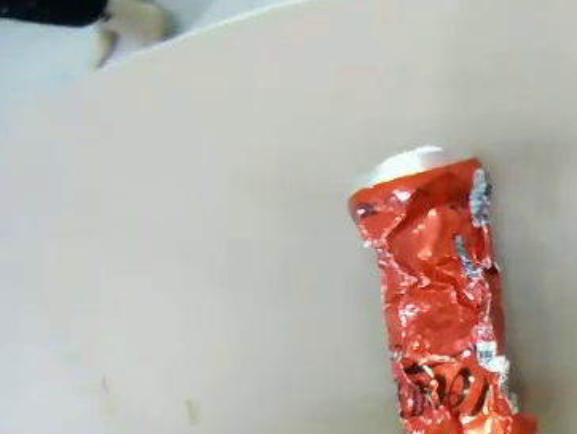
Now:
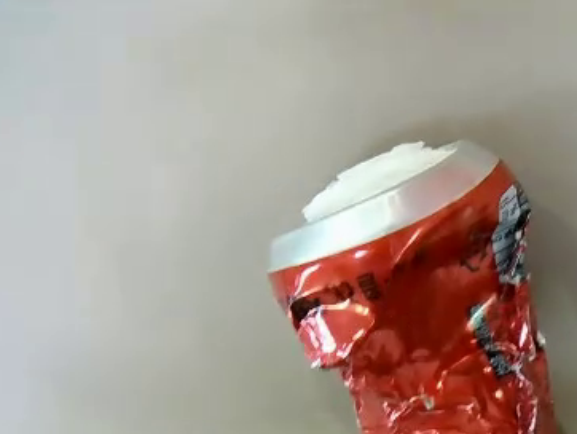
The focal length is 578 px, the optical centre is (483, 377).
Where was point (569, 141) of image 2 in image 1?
[523, 166]
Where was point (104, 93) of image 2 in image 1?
[248, 113]
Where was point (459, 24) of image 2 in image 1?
[464, 97]
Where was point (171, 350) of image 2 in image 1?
[260, 281]
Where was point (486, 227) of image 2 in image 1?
[466, 188]
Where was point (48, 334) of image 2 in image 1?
[170, 265]
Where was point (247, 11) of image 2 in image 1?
[345, 78]
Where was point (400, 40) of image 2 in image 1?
[431, 104]
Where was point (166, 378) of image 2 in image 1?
[252, 301]
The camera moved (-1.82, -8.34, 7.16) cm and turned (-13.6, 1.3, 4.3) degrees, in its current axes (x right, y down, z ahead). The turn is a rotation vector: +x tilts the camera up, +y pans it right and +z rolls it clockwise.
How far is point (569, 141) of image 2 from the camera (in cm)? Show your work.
Match in image 1: (523, 166)
Lens distortion: too large to triangulate
Depth by eye ≈ 13.2 cm
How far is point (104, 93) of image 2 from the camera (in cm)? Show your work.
Match in image 1: (248, 113)
Lens distortion: too large to triangulate
Depth by eye ≈ 12.1 cm
